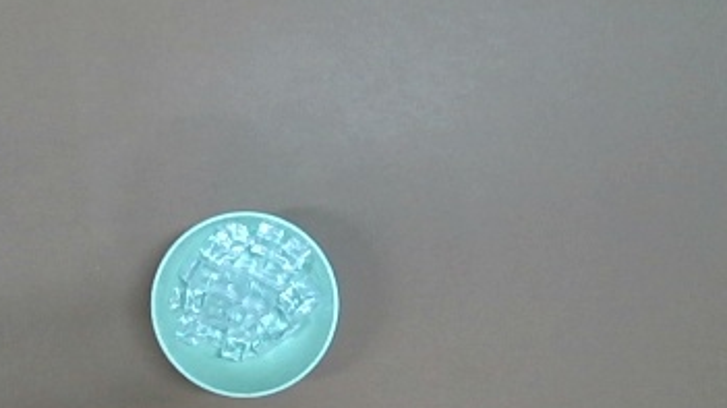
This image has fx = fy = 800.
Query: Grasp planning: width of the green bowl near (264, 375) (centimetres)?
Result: Approximately 13.5 cm.
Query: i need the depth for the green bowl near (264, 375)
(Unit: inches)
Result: Approximately 23.4 in.
